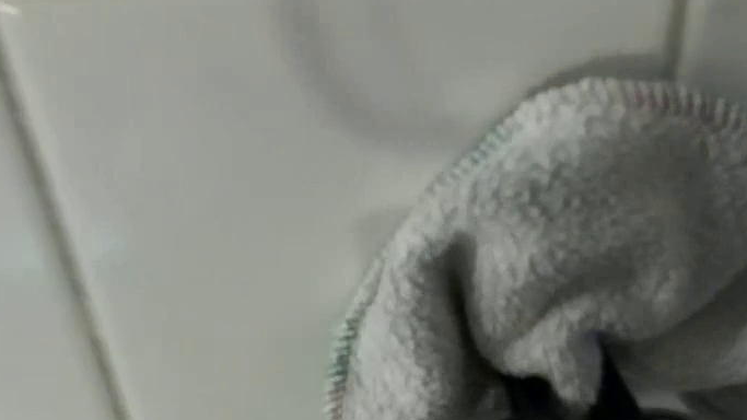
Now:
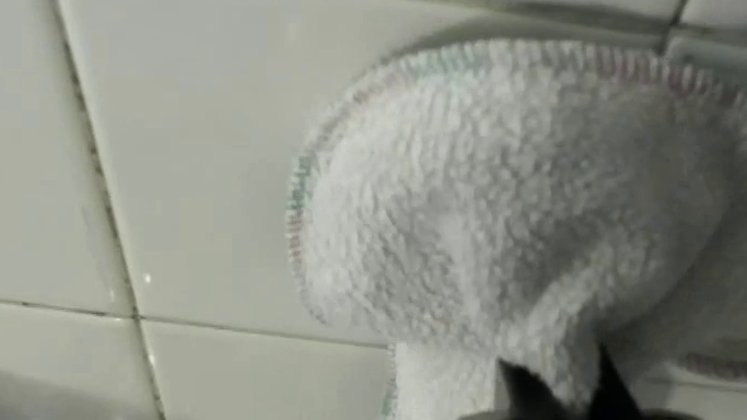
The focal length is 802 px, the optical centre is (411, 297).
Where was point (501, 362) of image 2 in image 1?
moved
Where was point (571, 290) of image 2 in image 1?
moved
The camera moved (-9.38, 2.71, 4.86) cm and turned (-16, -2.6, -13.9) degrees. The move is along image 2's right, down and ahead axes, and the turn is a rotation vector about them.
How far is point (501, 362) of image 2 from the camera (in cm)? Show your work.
Match in image 1: it moved, so can't triangulate
Depth: about 14.8 cm
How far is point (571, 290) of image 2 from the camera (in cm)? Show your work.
Match in image 1: it moved, so can't triangulate
Depth: about 14.2 cm
